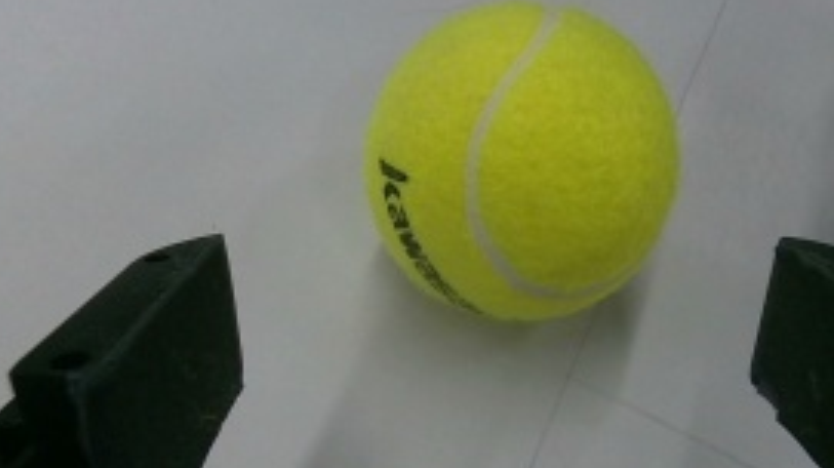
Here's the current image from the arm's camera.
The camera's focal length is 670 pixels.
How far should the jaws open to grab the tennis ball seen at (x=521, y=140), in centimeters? about 6.2 cm
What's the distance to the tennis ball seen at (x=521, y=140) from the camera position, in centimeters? about 11.5 cm
